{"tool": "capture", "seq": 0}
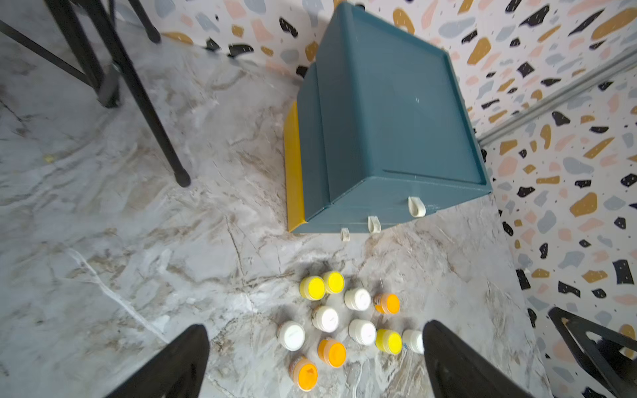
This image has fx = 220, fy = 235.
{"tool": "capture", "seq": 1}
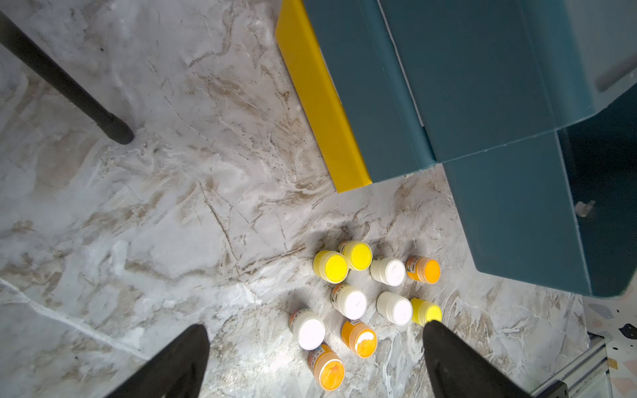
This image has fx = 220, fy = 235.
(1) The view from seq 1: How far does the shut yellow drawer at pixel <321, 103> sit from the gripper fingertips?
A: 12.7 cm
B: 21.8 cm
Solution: B: 21.8 cm
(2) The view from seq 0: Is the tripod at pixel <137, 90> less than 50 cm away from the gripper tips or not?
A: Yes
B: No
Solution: A: Yes
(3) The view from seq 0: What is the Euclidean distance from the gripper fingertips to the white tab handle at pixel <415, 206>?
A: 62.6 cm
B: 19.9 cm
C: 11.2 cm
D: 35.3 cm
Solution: B: 19.9 cm
